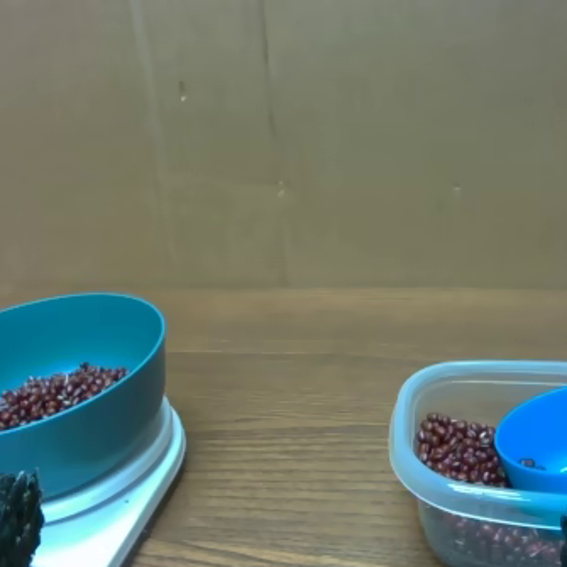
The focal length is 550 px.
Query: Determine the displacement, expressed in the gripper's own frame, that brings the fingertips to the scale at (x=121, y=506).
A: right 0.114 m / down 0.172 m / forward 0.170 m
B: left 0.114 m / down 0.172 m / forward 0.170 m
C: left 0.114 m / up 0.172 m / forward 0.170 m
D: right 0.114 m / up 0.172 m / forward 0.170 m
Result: B
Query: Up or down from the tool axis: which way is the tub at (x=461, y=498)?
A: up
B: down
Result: B
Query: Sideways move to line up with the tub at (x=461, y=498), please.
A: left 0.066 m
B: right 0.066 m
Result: B
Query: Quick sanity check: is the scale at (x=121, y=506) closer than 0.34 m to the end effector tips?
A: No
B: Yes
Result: B
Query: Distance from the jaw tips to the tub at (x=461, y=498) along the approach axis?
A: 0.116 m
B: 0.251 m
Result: A
